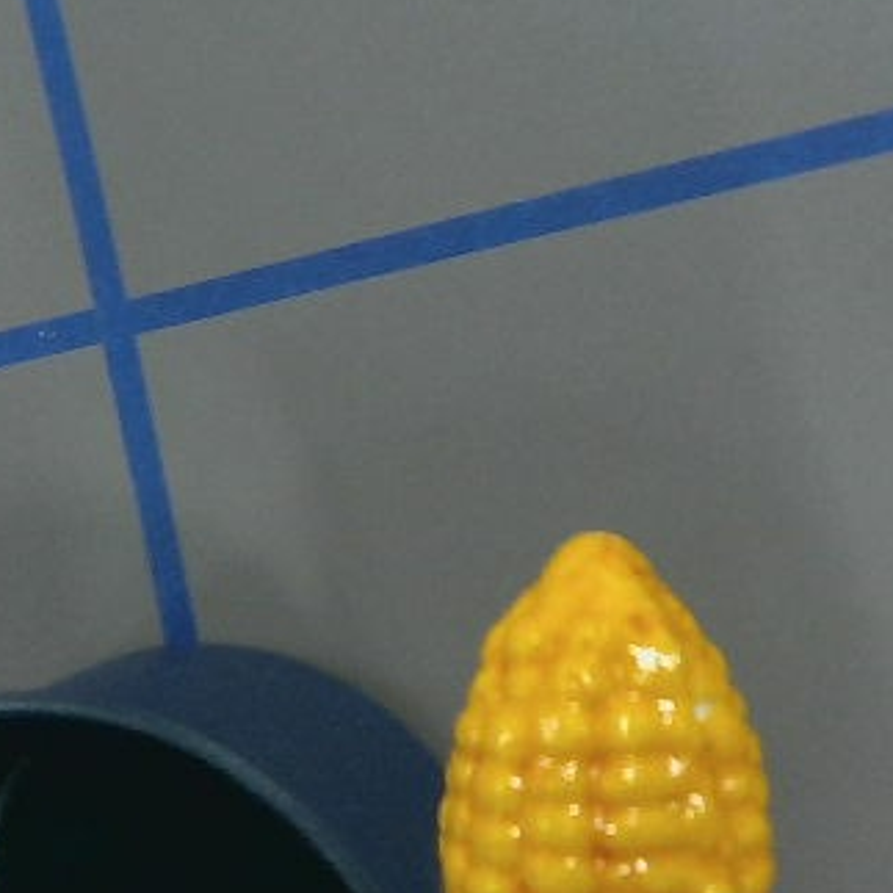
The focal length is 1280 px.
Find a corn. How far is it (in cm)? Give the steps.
Pixel: (601, 814)
Edges: (446, 797), (764, 797)
Apparent size = 764 - 446 = 318 px
True size ≈ 3.8 cm
Depth = focal length × true size / apparent size = 1280 × 3.8 / 318 = 15.3 cm
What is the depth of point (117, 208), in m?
0.352
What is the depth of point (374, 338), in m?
0.336
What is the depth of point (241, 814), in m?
0.345
